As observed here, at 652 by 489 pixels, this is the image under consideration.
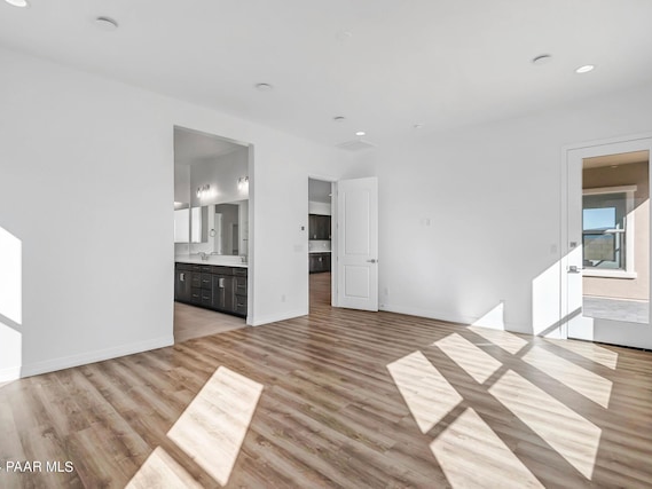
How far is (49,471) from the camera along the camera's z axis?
1868mm

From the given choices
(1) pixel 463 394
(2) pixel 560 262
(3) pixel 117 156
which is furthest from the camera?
(2) pixel 560 262

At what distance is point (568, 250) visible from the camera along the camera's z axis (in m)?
4.40

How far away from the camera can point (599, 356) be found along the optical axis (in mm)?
3728

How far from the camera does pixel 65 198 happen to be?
3386mm

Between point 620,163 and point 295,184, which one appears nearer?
point 620,163

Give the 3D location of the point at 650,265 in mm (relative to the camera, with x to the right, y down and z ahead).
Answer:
(3623, 231, 3897)

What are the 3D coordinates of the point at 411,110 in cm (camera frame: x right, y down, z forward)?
(113, -176, 457)

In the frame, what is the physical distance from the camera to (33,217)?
3206 mm

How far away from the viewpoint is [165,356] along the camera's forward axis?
3.72 metres

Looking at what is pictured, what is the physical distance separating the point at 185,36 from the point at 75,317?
9.29 feet

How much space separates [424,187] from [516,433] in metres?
4.12

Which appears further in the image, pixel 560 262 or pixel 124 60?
pixel 560 262

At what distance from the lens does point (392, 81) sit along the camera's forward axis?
12.3 feet

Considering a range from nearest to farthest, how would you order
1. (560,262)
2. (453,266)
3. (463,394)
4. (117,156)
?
(463,394), (117,156), (560,262), (453,266)

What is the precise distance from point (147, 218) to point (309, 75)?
2389mm

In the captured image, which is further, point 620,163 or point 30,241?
point 620,163

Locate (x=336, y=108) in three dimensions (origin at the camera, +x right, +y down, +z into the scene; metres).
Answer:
(0.13, -1.76, 4.48)

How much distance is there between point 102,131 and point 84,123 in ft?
0.54

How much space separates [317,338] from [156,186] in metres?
2.68

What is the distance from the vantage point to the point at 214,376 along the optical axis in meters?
3.18

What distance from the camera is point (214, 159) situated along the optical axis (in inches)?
284

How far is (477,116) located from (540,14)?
2215mm
